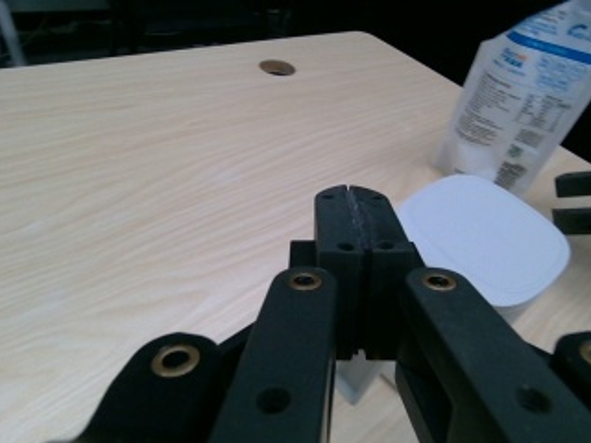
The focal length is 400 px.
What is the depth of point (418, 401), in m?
0.076
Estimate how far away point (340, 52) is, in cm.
62.3
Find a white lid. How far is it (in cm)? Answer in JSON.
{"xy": [481, 235], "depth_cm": 19.2}
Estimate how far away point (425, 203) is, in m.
0.202
